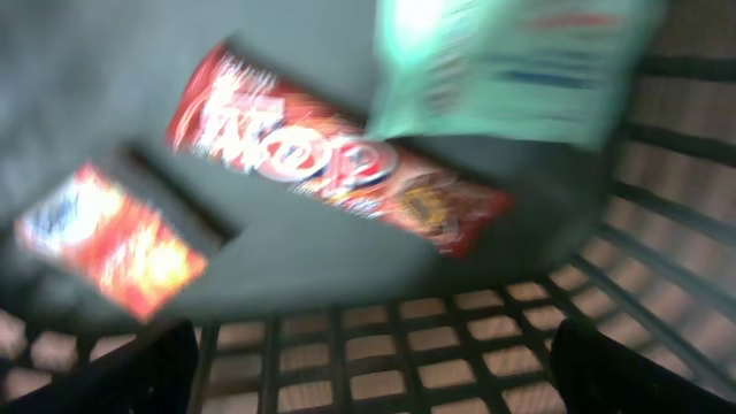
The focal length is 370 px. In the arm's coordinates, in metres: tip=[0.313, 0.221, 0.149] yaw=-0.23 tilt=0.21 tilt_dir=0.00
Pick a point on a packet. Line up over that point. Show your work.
Packet: at (251, 122)
Spot straight below the gripper: (325, 188)
Offset right in the picture ≈ -0.034 m
Offset up in the picture ≈ 0.035 m
Picture right, in the arm's axes = (cos(yaw), sin(yaw)) = (cos(-0.23), sin(-0.23)) = (0.974, -0.228)
Picture up, in the arm's axes = (-sin(yaw), cos(yaw)) = (0.228, 0.974)
Move = offset right × picture right + offset up × picture up = -0.034 × (0.974, -0.228) + 0.035 × (0.228, 0.974) = (-0.025, 0.042) m
Goal = tip + move = (0.313, 0.221) + (-0.025, 0.042) = (0.288, 0.263) m
Length of the move = √((-0.025)² + 0.042²) = 0.049 m
Lined up before moving (within 0.02 m)? 0.049 ≥ 0.02, so no
